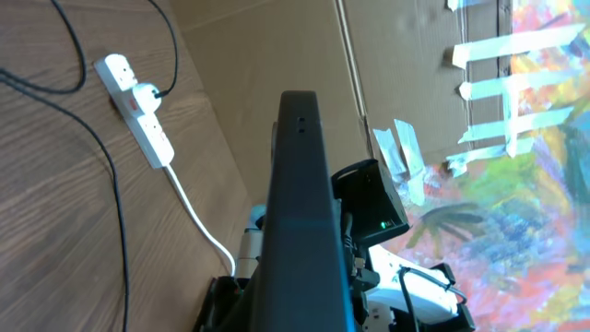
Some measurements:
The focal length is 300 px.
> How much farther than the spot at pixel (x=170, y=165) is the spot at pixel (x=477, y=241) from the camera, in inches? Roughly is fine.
19 inches more distance.
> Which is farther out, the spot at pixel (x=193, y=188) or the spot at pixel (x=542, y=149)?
Looks like the spot at pixel (x=542, y=149).
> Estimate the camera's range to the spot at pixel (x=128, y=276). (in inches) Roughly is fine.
It's roughly 17 inches from the lens.
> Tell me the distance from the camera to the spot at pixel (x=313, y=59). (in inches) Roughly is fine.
About 33 inches from the camera.
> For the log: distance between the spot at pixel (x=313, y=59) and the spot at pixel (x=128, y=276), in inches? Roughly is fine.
Straight line: 27 inches.
